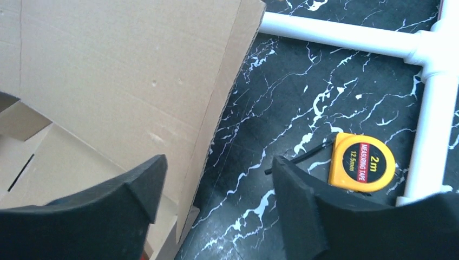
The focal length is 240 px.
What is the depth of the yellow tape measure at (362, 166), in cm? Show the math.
True span ≈ 5.5 cm
Edge pixels: (359, 190), (367, 136)
Apparent span = sqrt((367 - 359)^2 + (190 - 136)^2) = 55 px
Distance from the camera = focal length * true span / apparent span = 240 * 5.5 / 55 = 24.0 cm
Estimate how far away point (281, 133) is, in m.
0.274
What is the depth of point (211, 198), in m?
0.270
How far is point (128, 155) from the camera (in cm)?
21.8
